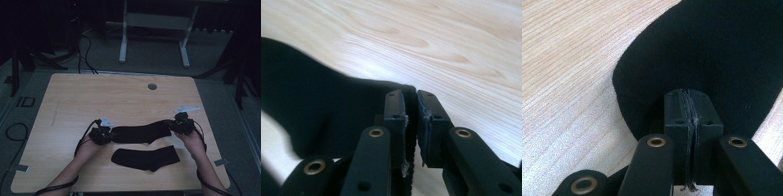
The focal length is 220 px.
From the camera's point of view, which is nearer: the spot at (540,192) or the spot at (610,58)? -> the spot at (540,192)
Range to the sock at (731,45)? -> 4.8 in
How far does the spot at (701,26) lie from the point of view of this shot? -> 5.0 in
